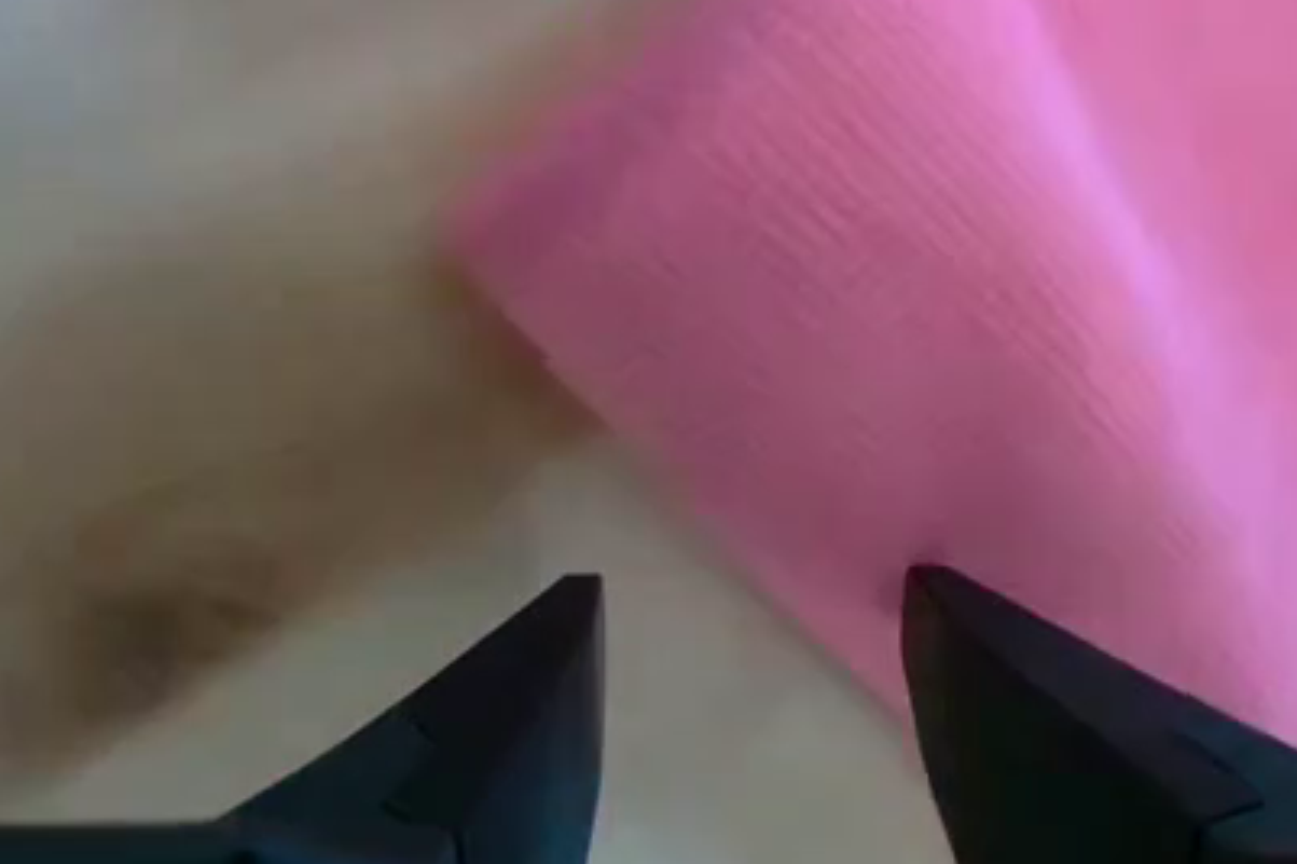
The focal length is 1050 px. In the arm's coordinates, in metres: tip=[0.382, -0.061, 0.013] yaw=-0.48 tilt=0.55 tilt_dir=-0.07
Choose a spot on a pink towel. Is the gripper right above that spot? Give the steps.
Pink towel: pixel (1065, 260)
Spot straight below the gripper: (670, 580)
Offset right in the picture ≈ 0.045 m
Offset up in the picture ≈ 0.038 m
Picture right, in the arm's axes = (cos(yaw), sin(yaw)) = (cos(-0.48), sin(-0.48)) = (0.887, -0.462)
Picture up, in the arm's axes = (-sin(yaw), cos(yaw)) = (0.462, 0.887)
Move = offset right × picture right + offset up × picture up = 0.045 × (0.887, -0.462) + 0.038 × (0.462, 0.887) = (0.057, 0.013) m
New position = tip + move = (0.382, -0.061) + (0.057, 0.013) = (0.439, -0.048) m
Length of the move = √(0.057² + 0.013²) = 0.058 m
Lined up (within 0.02 m)? 0.058 ≥ 0.02, so no
